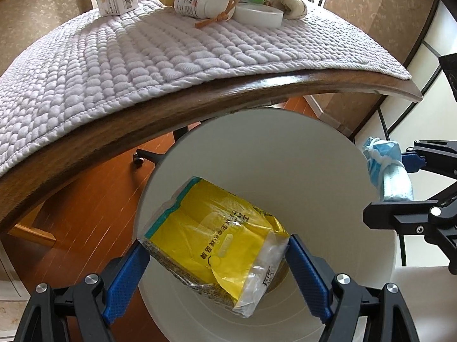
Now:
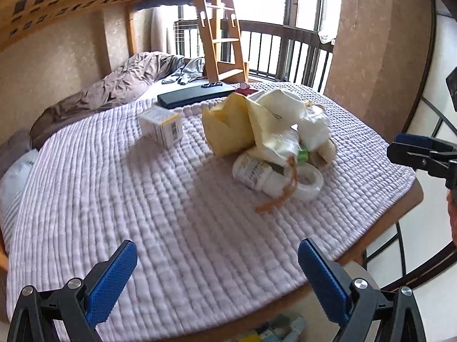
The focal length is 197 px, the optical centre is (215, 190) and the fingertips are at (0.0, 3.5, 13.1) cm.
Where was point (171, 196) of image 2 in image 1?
[108, 34]
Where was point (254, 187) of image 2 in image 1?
[196, 12]
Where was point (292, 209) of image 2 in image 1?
[241, 27]
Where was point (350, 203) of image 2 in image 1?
[325, 44]
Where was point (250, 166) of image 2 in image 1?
out of view
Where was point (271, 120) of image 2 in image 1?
out of view
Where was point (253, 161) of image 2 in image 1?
out of view
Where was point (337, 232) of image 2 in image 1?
[305, 51]
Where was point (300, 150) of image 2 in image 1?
out of view
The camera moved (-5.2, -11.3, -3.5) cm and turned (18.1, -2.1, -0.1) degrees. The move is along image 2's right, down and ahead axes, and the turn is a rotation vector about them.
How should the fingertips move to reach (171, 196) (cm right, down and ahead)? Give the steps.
Same point in image 1: (108, 34)
Lens distortion: too large to triangulate
Depth ≈ 20.3 cm
Right of the camera = (x − centre x) × depth / focal length = (171 − 215) × 20.3 / 197 = -4.5 cm
Down from the camera = (y − centre y) × depth / focal length = (196 − 190) × 20.3 / 197 = 0.6 cm
Offset = (right, down, depth) − fingertips = (-4.5, 0.6, 20.3) − (0.0, 3.5, 13.1) = (-4.5, -2.9, 7.2) cm
Between the fingers? no
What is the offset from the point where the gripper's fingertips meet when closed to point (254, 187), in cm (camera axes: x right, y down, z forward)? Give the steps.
Same point in image 1: (196, 12)
Lens distortion: too large to triangulate
Depth ≈ 20.0 cm
Right of the camera = (x − centre x) × depth / focal length = (254 − 215) × 20.0 / 197 = 4.0 cm
Down from the camera = (y − centre y) × depth / focal length = (187 − 190) × 20.0 / 197 = -0.3 cm
Offset = (right, down, depth) − fingertips = (4.0, -0.3, 20.0) − (0.0, 3.5, 13.1) = (4.0, -3.8, 6.9) cm
Between the fingers? no
